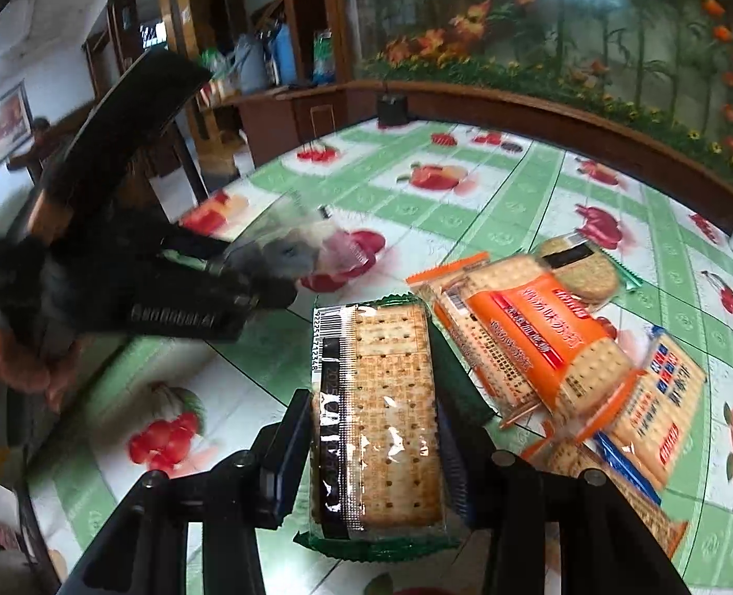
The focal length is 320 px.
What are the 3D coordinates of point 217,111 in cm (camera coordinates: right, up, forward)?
(-92.1, 116.4, 158.6)

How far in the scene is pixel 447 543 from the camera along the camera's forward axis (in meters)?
0.082

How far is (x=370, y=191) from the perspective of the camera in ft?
1.143

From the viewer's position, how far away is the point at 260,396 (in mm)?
182

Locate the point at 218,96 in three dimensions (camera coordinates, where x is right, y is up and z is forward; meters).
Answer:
(-0.849, 1.165, 1.440)

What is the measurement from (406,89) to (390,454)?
1311mm

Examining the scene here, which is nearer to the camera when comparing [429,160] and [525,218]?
[525,218]

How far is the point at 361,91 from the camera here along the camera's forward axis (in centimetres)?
116.6

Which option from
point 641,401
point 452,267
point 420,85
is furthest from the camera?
point 420,85

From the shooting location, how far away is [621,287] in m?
0.213

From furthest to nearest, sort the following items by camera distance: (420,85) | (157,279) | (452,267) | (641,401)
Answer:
(420,85), (452,267), (641,401), (157,279)

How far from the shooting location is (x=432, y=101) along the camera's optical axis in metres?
1.048

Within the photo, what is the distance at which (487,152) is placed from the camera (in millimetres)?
418

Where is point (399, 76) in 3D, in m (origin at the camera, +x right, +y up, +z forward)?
(0.128, 0.903, 1.074)

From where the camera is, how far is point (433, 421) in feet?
0.330

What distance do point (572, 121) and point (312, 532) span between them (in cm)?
121.3

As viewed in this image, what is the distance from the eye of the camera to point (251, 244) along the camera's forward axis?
0.174 meters

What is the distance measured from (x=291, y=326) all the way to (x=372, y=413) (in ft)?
0.423

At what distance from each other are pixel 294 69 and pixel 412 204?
141.8 cm

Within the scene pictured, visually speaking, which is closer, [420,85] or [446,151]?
[446,151]

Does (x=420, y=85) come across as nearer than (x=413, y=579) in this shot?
No

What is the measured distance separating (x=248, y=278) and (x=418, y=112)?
1229 mm

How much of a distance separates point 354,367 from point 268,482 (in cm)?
5.6
